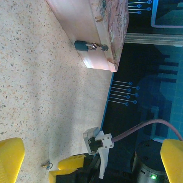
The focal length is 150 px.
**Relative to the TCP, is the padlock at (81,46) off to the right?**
No

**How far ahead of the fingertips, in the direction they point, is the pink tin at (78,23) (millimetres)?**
211 millimetres forward.

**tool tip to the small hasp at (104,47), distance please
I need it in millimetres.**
The gap is 237 millimetres.

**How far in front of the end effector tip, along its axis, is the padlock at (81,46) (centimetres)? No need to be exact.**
Roughly 25 centimetres ahead of the tips.

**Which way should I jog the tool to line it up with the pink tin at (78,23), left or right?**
My answer: left.

